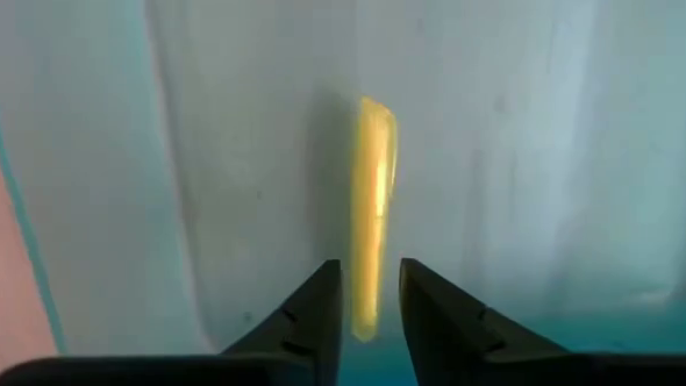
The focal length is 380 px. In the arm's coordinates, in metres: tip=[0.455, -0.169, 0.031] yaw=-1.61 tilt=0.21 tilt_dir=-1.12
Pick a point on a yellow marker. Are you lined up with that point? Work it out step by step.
Yellow marker: at (372, 209)
Going straight down, the gripper lands at: (354, 240)
Offset right in the picture ≈ 0.006 m
Offset up in the picture ≈ 0.011 m
Picture right, in the arm's axes = (cos(yaw), sin(yaw)) = (cos(-1.61), sin(-1.61)) = (-0.039, -0.999)
Picture up, in the arm's axes = (-sin(yaw), cos(yaw)) = (0.999, -0.039)
Move = offset right × picture right + offset up × picture up = 0.006 × (-0.039, -0.999) + 0.011 × (0.999, -0.039) = (0.011, -0.006) m
New position = tip + move = (0.455, -0.169) + (0.011, -0.006) = (0.466, -0.175) m
Length of the move = √(0.011² + (-0.006)²) = 0.013 m
Lined up (within 0.02 m)? 0.013 < 0.02, so yes
